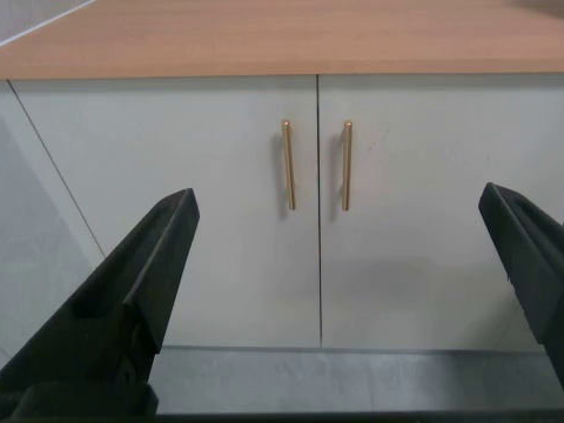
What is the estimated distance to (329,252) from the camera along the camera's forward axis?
67.2 centimetres

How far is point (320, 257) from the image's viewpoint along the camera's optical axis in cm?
68.5

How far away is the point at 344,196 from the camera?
552 millimetres

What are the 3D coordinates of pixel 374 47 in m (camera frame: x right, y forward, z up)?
(0.121, 0.490, 0.214)

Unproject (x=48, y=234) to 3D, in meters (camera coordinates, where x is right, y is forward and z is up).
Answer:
(-0.377, 0.638, -0.038)

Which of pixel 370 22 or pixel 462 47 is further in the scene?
pixel 370 22

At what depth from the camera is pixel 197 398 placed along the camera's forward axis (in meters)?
0.93

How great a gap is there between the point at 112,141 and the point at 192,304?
1.252ft

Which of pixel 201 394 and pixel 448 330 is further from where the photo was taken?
pixel 201 394

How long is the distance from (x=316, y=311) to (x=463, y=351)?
1.492 feet

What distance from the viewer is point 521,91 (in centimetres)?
45.7

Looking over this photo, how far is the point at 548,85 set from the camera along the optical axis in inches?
17.63

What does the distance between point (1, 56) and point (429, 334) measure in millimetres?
898

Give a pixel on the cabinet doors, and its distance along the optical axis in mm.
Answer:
(314, 201), 602 mm

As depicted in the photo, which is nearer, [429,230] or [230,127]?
[230,127]

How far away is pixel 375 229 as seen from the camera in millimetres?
631

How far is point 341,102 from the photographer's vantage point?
492 millimetres

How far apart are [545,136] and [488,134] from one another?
0.08 meters
